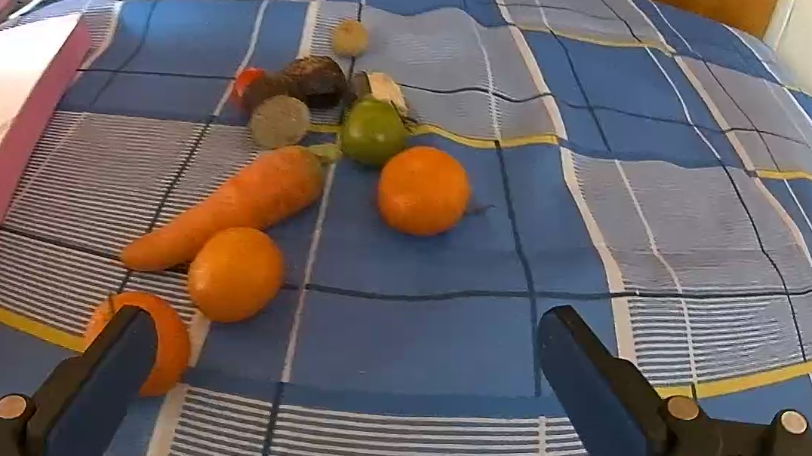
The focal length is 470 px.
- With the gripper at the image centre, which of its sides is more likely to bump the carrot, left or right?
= left
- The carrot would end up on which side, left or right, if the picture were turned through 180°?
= right
